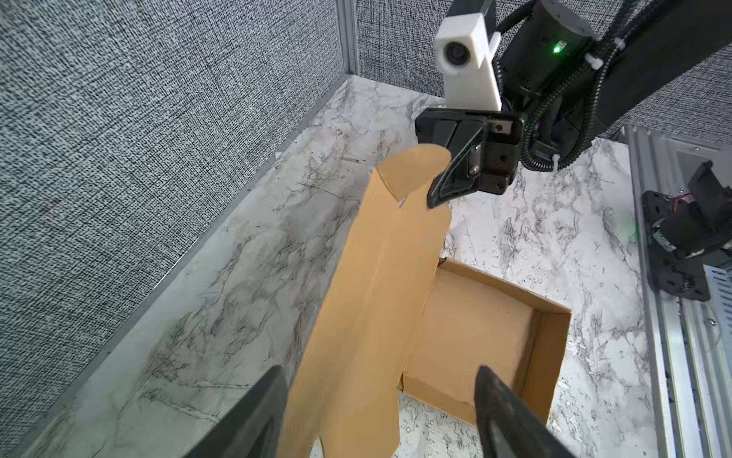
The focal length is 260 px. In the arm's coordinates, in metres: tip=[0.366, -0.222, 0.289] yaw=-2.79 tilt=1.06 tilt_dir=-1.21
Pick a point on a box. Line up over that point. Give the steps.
Box: pixel (443, 307)
Going straight down, the gripper lands at: (378, 405)
Error right in the image ≈ 0.094 m
Error up in the image ≈ 0.109 m
Image right, in the arm's axes = (cos(yaw), sin(yaw)) = (cos(-2.79), sin(-2.79)) = (-0.939, -0.344)
Image up, in the arm's axes = (-sin(yaw), cos(yaw)) = (0.344, -0.939)
Move = error right * image right + error up * image up = 0.094 * (-0.939, -0.344) + 0.109 * (0.344, -0.939) = (-0.051, -0.135) m
Goal = tip + move = (0.366, -0.222) + (-0.051, -0.135) = (0.315, -0.357) m
Distance to move = sqrt((-0.051)^2 + (-0.135)^2) = 0.144 m
Lined up before the move (within 0.02 m)? 0.144 >= 0.02, so no
